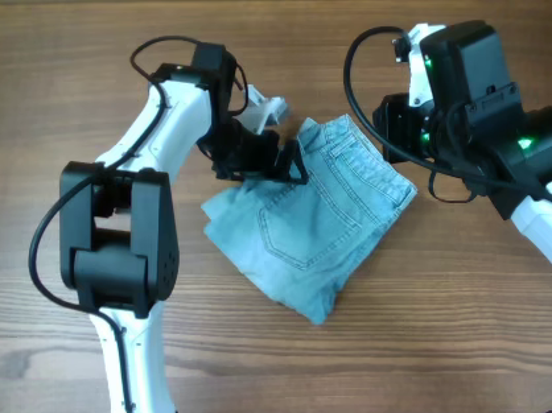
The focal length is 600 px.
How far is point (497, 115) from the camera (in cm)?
50.6
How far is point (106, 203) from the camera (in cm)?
57.0
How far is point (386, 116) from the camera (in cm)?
60.6
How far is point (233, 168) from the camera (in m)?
0.853
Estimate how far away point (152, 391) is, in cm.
64.1
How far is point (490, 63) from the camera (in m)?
0.488
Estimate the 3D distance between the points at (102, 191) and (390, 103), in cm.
29.0
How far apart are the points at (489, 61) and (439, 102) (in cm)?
5.9
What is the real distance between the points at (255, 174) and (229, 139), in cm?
6.4
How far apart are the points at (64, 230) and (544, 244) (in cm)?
41.0
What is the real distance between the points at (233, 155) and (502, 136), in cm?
43.9
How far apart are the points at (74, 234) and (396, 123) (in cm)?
32.5
